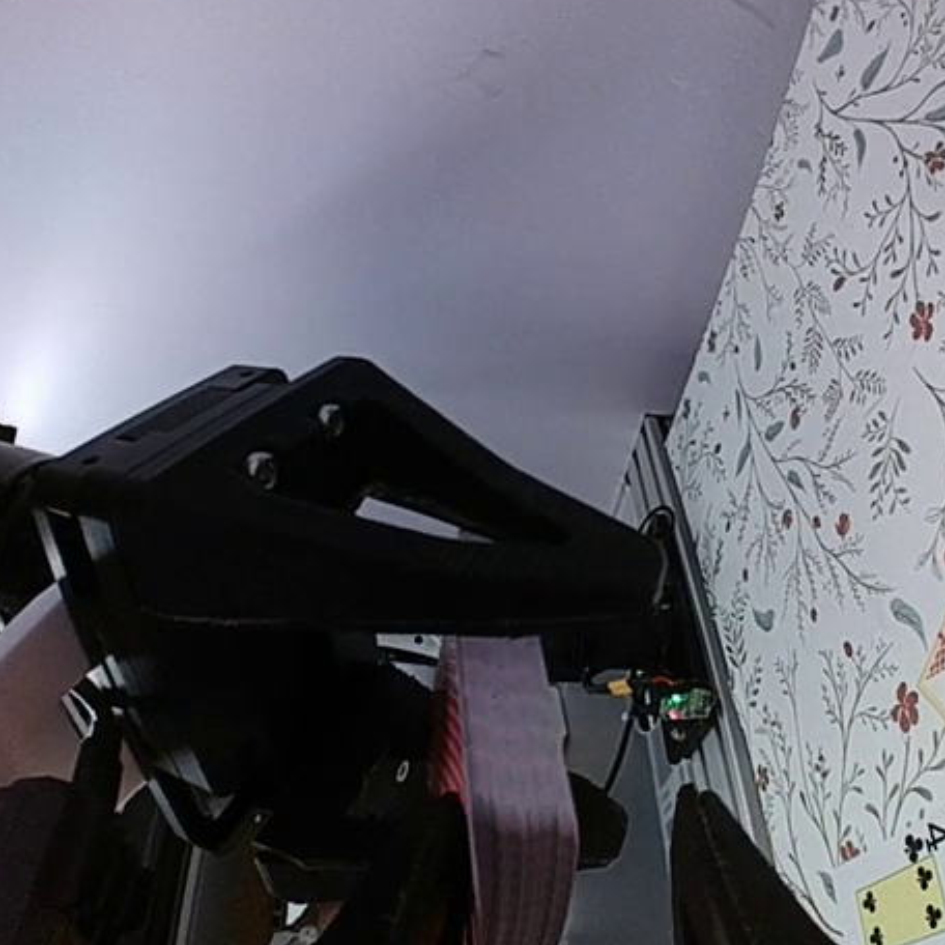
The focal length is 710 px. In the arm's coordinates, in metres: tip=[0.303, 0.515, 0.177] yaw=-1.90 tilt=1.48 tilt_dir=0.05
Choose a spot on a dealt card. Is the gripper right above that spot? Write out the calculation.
Dealt card: pixel (908, 900)
Spot straight below the gripper: (568, 824)
Error right in the image ≈ -0.138 m, after correcting for the viewing angle (in raw pixels, the point is right of the landing spot)
Error up in the image ≈ -0.006 m
Image right, in the arm's axes = (cos(yaw), sin(yaw)) = (cos(-1.90), sin(-1.90)) = (-0.323, -0.946)
Image up, in the arm's axes = (-sin(yaw), cos(yaw)) = (0.946, -0.323)
Move = error right × image right + error up × image up = -0.138 × (-0.323, -0.946) + (-0.006) × (0.946, -0.323) = (0.039, 0.132) m
Goal = tip + move = (0.303, 0.515) + (0.039, 0.132) = (0.342, 0.647) m
Length of the move = √(0.039² + 0.132²) = 0.138 m
Lined up (within 0.02 m)? 0.138 ≥ 0.02, so no
